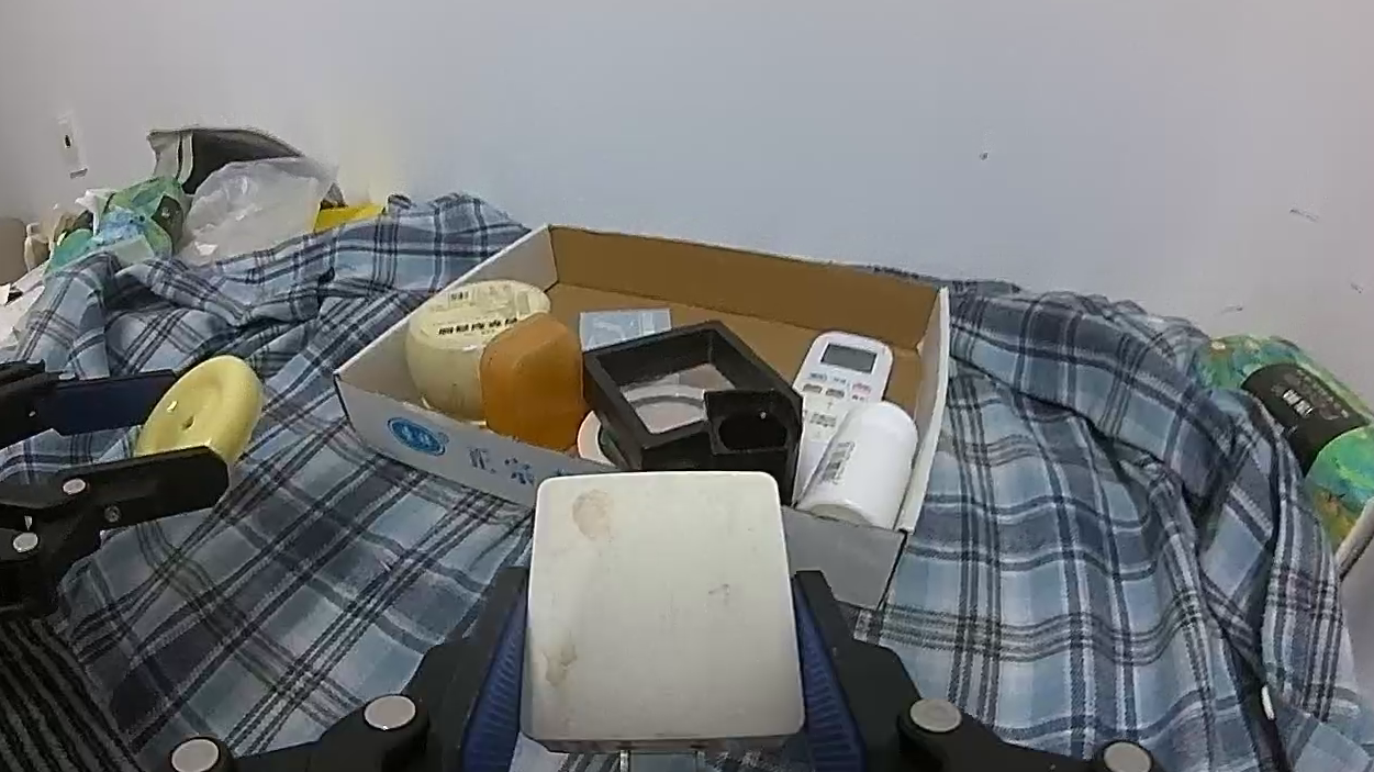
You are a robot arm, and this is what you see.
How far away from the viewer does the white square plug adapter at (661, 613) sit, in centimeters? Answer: 10.6 centimeters.
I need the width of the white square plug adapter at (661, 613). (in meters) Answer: 0.044 meters.
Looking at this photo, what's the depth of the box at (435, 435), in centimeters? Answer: 25.8 centimeters.
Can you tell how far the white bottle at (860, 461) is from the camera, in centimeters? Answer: 20.9 centimeters.
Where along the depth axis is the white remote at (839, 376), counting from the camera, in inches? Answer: 11.8 inches.
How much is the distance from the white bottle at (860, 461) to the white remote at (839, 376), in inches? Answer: 3.9 inches.
